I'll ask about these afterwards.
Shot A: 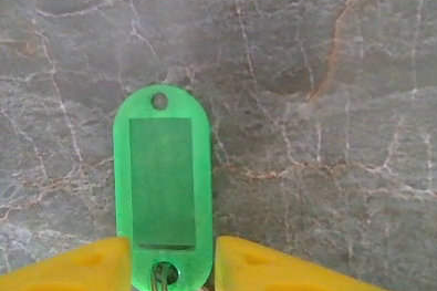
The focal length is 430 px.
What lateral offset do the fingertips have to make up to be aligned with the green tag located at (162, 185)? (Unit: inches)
0.1 in to the left

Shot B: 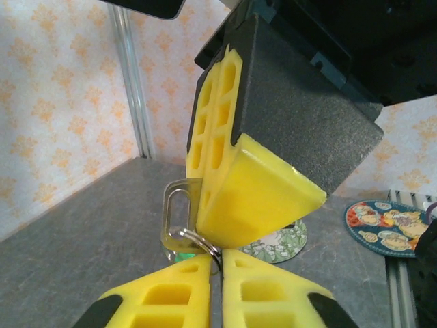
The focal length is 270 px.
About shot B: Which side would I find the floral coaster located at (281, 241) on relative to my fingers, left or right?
right

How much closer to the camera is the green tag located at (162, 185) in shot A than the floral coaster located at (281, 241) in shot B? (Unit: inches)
16.1 in

